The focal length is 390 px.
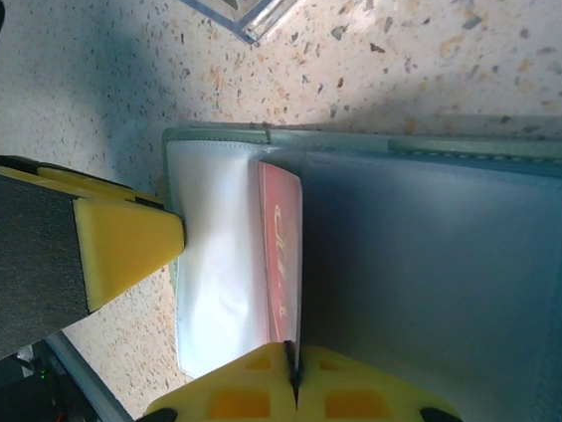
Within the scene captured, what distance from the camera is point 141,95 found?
17.3 centimetres

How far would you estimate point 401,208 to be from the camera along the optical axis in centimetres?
8.9

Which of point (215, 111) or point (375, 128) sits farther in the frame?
point (215, 111)

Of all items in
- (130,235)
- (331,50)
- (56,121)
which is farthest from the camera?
(56,121)

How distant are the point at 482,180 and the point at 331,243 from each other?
0.042 metres

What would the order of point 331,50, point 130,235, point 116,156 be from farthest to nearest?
1. point 116,156
2. point 130,235
3. point 331,50

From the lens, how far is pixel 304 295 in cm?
11.5

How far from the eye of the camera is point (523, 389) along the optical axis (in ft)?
0.246

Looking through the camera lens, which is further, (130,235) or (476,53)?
(130,235)

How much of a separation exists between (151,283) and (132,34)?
0.119 meters

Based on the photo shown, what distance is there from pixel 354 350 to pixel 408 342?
0.058 feet

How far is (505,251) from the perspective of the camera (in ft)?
0.243

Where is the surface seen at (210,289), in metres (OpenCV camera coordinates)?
(-0.026, 0.029, 0.145)

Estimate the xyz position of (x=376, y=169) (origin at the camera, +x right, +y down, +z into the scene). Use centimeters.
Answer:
(2.3, -1.0, 9.2)

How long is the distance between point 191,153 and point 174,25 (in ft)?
0.162

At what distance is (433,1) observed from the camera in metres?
0.077

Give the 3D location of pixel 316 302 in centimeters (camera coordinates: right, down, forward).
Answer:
(1.0, 2.6, 11.2)

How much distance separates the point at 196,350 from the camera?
160 millimetres

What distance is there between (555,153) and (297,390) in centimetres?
6.2

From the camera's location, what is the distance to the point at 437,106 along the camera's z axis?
80mm

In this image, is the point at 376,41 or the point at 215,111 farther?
the point at 215,111

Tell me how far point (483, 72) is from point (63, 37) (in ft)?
0.791

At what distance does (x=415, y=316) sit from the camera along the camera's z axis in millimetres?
90
